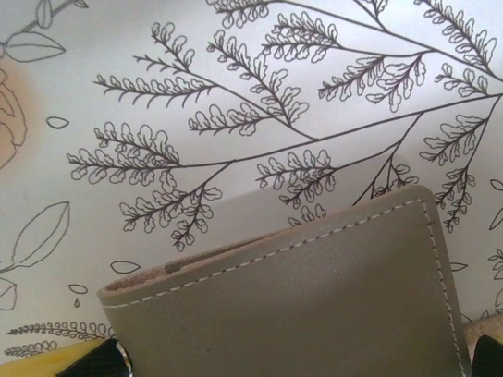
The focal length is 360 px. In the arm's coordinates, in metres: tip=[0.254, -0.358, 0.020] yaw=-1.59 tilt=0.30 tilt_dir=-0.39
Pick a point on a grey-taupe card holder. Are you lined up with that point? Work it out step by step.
Grey-taupe card holder: at (315, 332)
Where the gripper would land: (297, 354)
Error right in the picture ≈ 0.003 m
Error up in the picture ≈ 0.011 m
Picture right, in the arm's axes = (cos(yaw), sin(yaw)) = (cos(-1.59), sin(-1.59)) = (-0.019, -1.000)
Picture up, in the arm's axes = (-sin(yaw), cos(yaw)) = (1.000, -0.019)
Move = error right × picture right + error up × picture up = 0.003 × (-0.019, -1.000) + 0.011 × (1.000, -0.019) = (0.011, -0.003) m
Goal = tip + move = (0.254, -0.358) + (0.011, -0.003) = (0.265, -0.361) m
Length of the move = √(0.011² + (-0.003)²) = 0.011 m
Lined up (within 0.02 m)? 0.011 < 0.02, so yes
